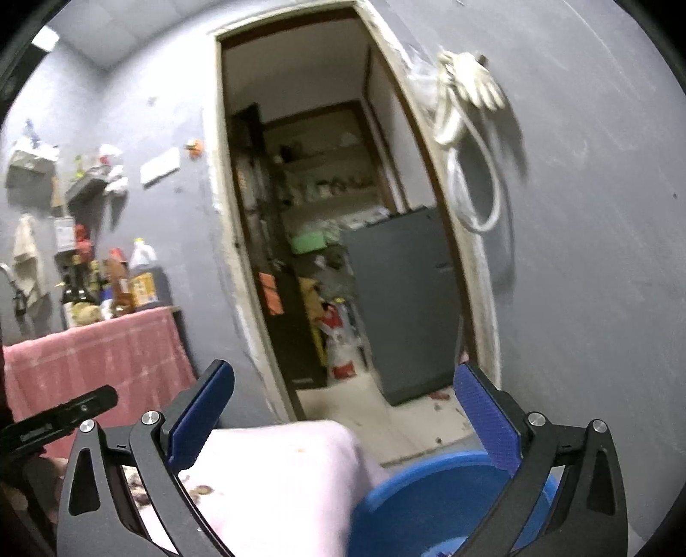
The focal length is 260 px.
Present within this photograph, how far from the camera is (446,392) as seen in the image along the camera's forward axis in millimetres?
1129

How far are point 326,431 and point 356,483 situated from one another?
0.302ft

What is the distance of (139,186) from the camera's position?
28.26 inches

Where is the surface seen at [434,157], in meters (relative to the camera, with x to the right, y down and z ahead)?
(0.303, -0.414, 0.742)

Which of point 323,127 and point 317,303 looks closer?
point 317,303

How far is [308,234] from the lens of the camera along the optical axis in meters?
1.87

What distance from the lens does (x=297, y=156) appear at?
6.447 feet

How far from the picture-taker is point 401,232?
3.608 feet

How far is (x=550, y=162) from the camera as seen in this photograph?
40.5cm

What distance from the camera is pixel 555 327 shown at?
1.740ft

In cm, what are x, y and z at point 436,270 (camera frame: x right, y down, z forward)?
(42.7, -6.9, 111.4)

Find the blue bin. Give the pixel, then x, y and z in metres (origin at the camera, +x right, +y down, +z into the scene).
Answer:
(429, 493), at (0.132, 0.307, 0.283)

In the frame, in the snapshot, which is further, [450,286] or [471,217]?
[450,286]

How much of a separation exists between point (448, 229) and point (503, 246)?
0.664ft

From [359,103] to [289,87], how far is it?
0.63m

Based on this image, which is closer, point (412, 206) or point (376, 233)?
point (376, 233)

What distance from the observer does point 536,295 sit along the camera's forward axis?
0.60m

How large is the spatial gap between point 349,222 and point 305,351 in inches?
40.20
